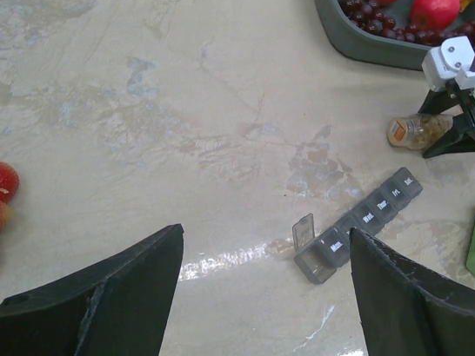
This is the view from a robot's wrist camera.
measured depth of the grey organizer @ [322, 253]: 35 cm.
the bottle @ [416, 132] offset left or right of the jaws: 19 cm to the right.
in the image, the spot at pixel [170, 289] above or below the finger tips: Below.
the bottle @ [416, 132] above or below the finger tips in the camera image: Above.
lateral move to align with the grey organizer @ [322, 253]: 5 cm to the right.
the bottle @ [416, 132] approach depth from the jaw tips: 26 cm.
